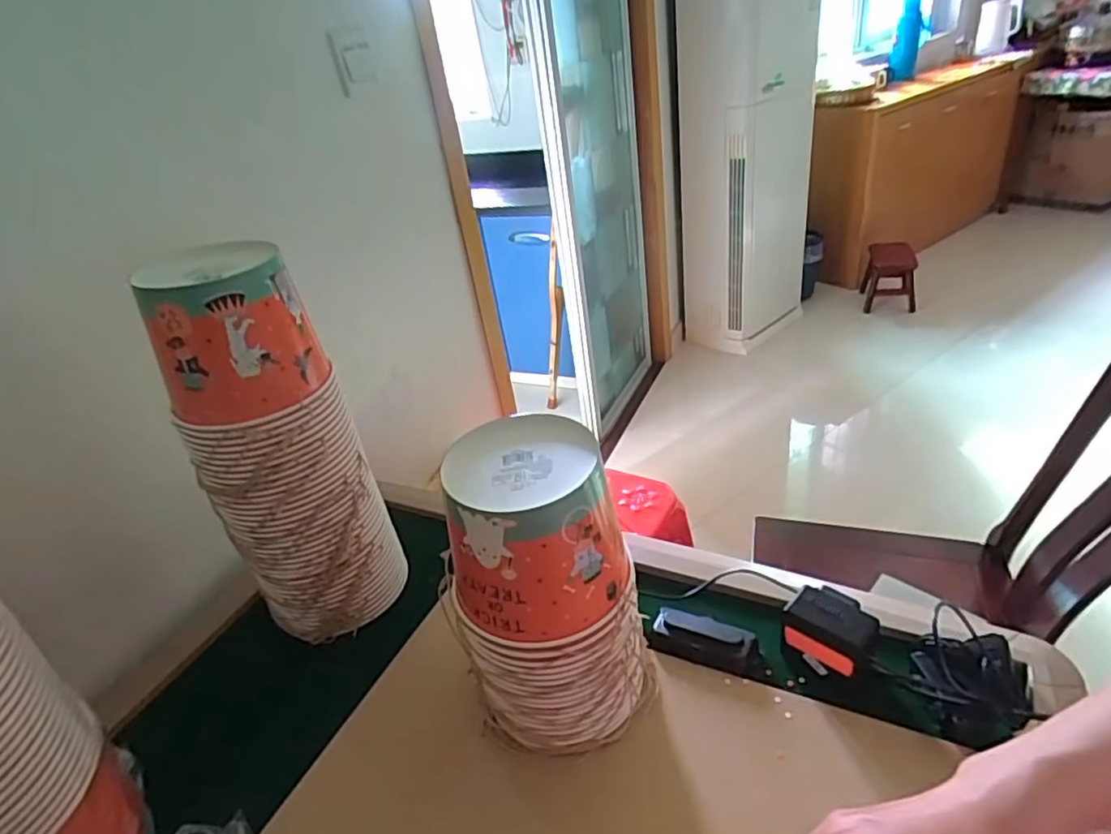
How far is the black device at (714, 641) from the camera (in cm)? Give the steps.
Endpoints: (648, 633), (766, 668)
Physical span: about 13.1 cm
Apparent span = sqrt((766 - 648)^2 + (668 - 633)^2) = 123 px
Focal length: about 630 px
Depth = focal length * physical span / apparent span = 630 * 13.1 / 123 = 67.1 cm
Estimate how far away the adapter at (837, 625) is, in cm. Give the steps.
Endpoints: (788, 603), (873, 653)
Physical span: about 9.7 cm
Apparent span = sqrt((873 - 788)^2 + (653 - 603)^2) = 99 px
Depth = focal length * physical span / apparent span = 630 * 9.7 / 99 = 61.7 cm
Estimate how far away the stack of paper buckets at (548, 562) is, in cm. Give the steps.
Endpoints: (488, 422), (583, 751)
Physical span: about 31.2 cm
Apparent span = sqrt((583 - 488)^2 + (751 - 422)^2) = 342 px
Depth = focal length * physical span / apparent span = 630 * 31.2 / 342 = 57.5 cm
